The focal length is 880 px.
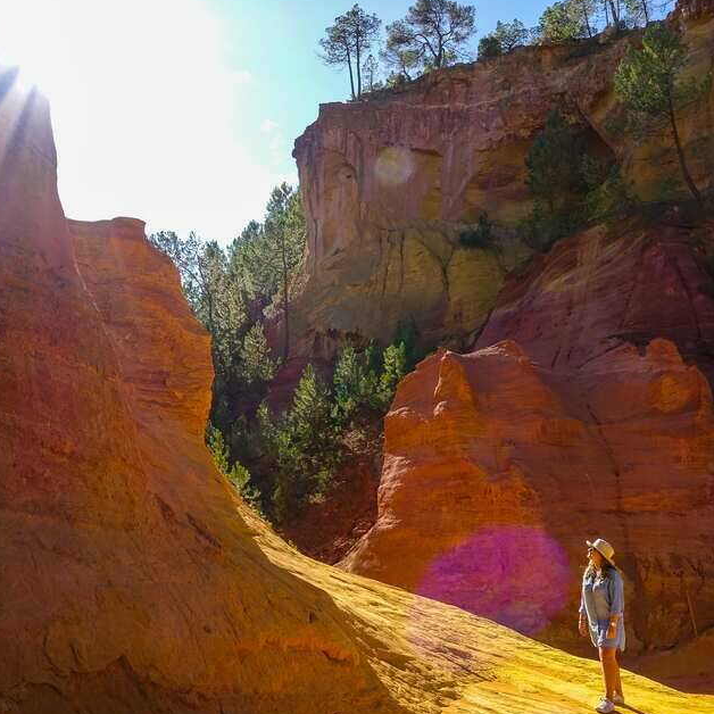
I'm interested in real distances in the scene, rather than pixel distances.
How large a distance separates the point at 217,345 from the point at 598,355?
86.2 feet

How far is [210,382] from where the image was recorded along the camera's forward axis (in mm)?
13627

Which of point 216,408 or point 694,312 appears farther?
point 216,408

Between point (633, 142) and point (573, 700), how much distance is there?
29961mm

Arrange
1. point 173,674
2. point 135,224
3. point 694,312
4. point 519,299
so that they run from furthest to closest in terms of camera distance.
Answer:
point 519,299, point 694,312, point 135,224, point 173,674

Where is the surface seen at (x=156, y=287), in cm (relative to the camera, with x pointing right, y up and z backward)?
(-304, 106, -1328)

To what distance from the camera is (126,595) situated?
5.46 m

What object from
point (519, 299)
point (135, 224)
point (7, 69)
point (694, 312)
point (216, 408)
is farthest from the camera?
point (216, 408)

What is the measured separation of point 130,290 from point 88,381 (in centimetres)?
660

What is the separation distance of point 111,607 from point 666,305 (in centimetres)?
1973

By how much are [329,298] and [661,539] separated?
29.3 meters

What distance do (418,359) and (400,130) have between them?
53.2 feet

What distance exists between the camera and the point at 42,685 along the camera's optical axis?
4587 mm

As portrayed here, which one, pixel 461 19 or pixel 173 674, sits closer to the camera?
pixel 173 674

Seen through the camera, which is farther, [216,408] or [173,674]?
[216,408]

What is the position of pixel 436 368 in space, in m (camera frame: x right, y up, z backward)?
(1.80, -0.27, -20.01)

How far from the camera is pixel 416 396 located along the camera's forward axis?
20.1 metres

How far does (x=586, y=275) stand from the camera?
24979mm

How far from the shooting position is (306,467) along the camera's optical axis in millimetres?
31762

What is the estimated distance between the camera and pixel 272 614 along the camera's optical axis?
649cm

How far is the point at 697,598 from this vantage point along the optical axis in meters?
15.3

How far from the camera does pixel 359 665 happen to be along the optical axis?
22.3ft

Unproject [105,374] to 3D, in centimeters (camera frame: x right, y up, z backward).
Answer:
(-197, -14, -684)
